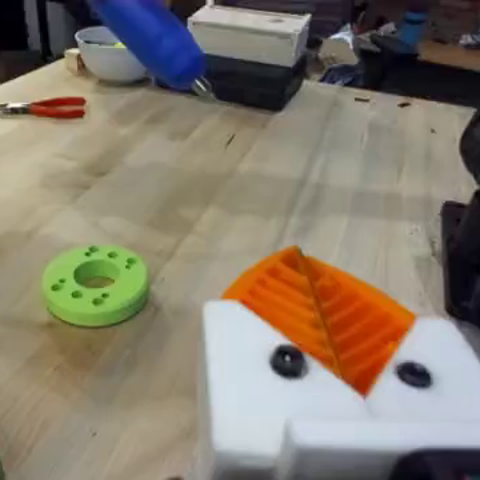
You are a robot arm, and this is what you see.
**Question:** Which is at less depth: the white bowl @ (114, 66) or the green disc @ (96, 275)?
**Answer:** the green disc

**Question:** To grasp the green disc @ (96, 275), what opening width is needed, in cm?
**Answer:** 8.5 centimetres

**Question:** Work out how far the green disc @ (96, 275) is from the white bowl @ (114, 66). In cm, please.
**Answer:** 51.1 centimetres

